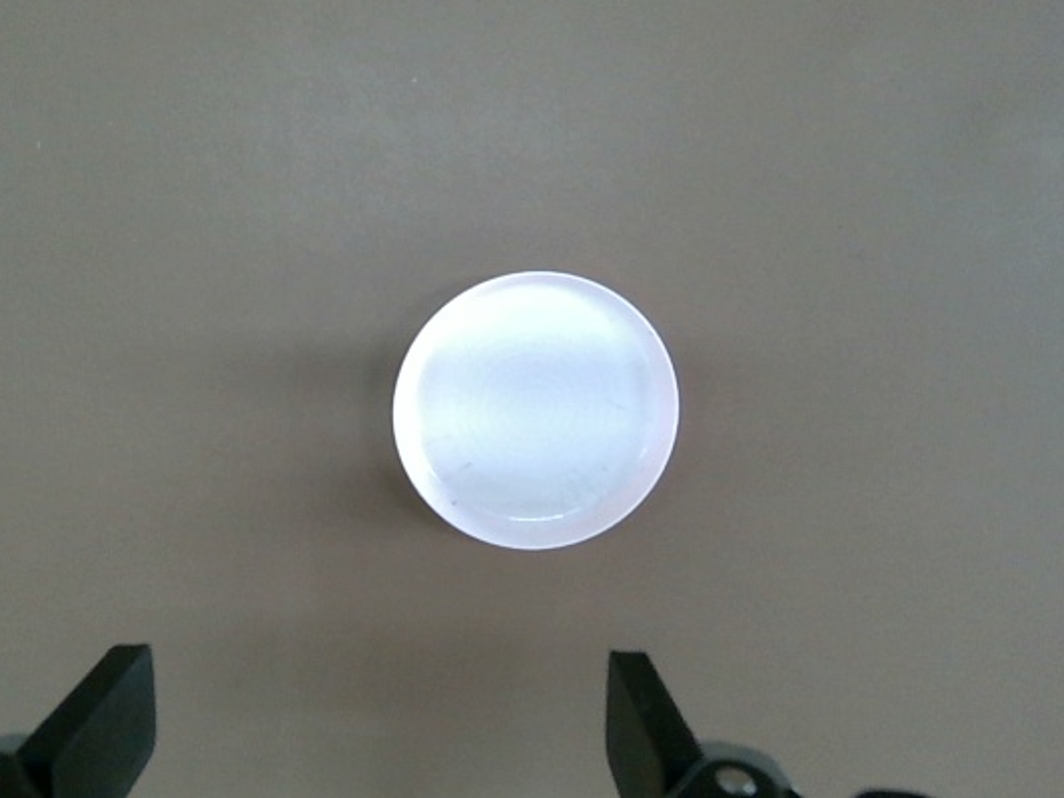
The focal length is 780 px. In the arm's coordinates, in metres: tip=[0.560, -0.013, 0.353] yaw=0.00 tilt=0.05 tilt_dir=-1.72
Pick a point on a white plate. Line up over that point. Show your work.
White plate: pixel (533, 407)
Spot straight below the gripper: (420, 389)
Gap right in the image: about 0.076 m
Gap up in the image: about -0.014 m
Image right, in the arm's axes = (cos(yaw), sin(yaw)) = (cos(0.00), sin(0.00)) = (1.000, 0.000)
Image up, in the arm's axes = (-sin(yaw), cos(yaw)) = (0.000, 1.000)
Move = gap right * image right + gap up * image up = 0.076 * (1.000, 0.000) + (-0.014) * (0.000, 1.000) = (0.076, -0.014) m
New position = tip + move = (0.560, -0.013) + (0.076, -0.014) = (0.636, -0.027) m
Distance to move = sqrt(0.076^2 + (-0.014)^2) = 0.077 m
Lined up already (within 0.02 m)? 0.077 >= 0.02, so no
